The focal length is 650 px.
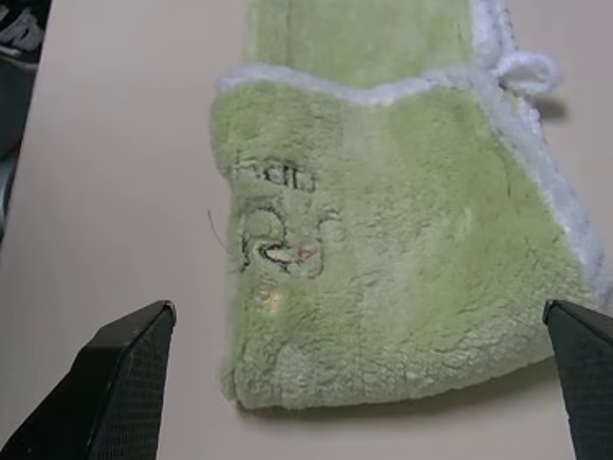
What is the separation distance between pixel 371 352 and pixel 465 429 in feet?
0.131

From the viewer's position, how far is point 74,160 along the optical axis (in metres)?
0.285

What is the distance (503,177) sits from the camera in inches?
8.27

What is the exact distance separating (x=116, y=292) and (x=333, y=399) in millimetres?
100

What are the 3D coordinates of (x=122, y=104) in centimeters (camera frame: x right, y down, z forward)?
(-8.3, -5.6, 29.8)

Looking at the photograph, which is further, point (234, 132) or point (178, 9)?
point (178, 9)

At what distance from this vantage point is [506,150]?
0.215m

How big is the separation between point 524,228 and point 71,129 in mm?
203

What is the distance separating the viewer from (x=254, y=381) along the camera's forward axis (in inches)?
7.46

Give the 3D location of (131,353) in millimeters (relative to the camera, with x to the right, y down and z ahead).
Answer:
(-29, 20, 104)

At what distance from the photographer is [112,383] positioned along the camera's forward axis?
96 mm

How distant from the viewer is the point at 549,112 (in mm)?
241

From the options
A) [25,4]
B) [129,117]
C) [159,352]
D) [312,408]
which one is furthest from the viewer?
[25,4]

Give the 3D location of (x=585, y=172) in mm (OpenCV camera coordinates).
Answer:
(96, -20, 225)

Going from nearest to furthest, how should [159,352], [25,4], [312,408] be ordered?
[159,352], [312,408], [25,4]

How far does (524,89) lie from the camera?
0.242m

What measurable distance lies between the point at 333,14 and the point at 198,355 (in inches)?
6.14

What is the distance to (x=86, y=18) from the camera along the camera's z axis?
336 mm

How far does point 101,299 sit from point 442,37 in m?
0.168

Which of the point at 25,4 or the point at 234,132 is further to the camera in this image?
the point at 25,4

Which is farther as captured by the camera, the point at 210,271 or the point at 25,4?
the point at 25,4

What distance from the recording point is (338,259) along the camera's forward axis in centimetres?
20.5

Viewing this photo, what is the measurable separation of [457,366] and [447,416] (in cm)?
2.2
